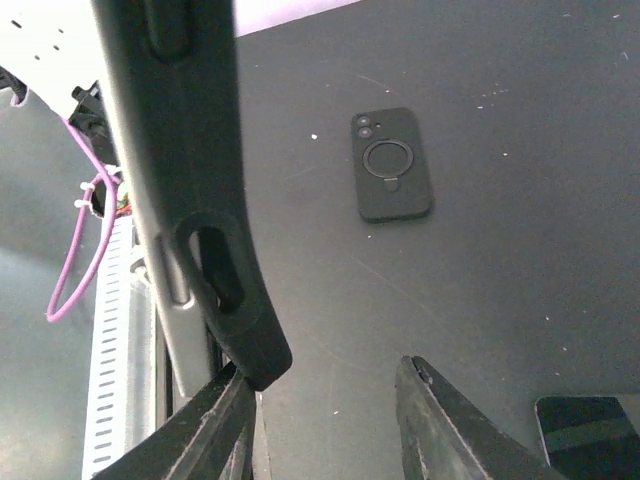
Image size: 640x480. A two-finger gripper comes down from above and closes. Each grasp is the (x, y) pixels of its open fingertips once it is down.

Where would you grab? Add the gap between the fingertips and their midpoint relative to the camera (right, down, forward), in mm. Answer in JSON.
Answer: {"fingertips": [[348, 166], [429, 157]], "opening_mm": 90, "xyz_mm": [82, -89, 444]}

